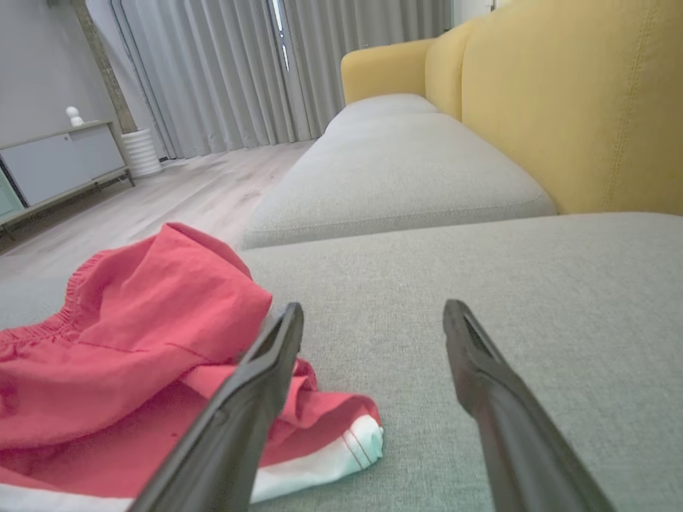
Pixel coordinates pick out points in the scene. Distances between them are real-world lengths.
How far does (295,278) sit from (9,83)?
311.2cm

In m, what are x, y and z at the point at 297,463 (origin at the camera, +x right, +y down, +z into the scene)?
(-0.022, 0.103, 0.168)

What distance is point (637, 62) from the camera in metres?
0.42

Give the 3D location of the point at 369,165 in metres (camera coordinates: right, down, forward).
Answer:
(0.059, -0.187, 0.742)

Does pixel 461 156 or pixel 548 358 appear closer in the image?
pixel 548 358

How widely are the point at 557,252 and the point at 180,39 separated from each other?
13.076 feet

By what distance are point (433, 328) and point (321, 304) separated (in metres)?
0.10

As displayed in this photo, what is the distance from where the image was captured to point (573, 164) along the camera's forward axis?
0.55 meters

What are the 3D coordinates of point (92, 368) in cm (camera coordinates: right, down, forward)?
(-13.0, 5.9, 18.7)

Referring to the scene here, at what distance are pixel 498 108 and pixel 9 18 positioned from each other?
3.17 m

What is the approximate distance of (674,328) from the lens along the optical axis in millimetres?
208

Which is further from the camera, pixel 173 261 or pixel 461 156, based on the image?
pixel 461 156

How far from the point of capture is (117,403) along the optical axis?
0.590 ft

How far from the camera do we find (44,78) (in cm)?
261.3

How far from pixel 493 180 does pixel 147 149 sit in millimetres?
3202

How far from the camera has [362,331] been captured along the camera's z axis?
25.0cm

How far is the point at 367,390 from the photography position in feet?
0.66

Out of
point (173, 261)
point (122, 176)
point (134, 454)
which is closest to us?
point (134, 454)

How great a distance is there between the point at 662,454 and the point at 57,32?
3854 mm

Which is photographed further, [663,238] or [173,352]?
[663,238]

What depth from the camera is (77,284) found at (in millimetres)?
262

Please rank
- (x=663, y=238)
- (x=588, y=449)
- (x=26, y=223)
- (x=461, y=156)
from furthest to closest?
1. (x=26, y=223)
2. (x=461, y=156)
3. (x=663, y=238)
4. (x=588, y=449)

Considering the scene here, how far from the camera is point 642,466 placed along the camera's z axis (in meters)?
0.14
